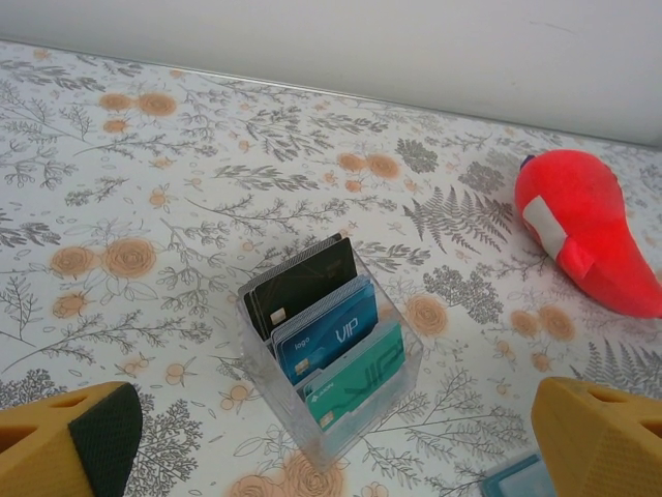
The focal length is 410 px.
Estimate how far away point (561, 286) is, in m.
0.445
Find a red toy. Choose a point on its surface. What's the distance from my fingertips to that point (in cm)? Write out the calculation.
Where the fingertips would meet: pixel (334, 400), depth ≈ 9.3 cm
Red toy: pixel (569, 196), depth ≈ 41.0 cm
Forward = object depth - fingertip depth = 41.0 - 9.3 = 31.7 cm
Right of the fingertips ≈ 24.5 cm
Down from the fingertips ≈ -8.8 cm
Straight-line distance = √(forward² + right² + down²) = √(31.7² + 24.5² + (-8.8)²) = 41.0 cm
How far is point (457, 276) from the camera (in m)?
0.413
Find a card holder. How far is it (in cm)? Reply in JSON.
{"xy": [323, 447], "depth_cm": 25.9}
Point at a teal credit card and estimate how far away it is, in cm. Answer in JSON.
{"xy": [370, 362], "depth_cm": 28.8}
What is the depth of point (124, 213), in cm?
35.5
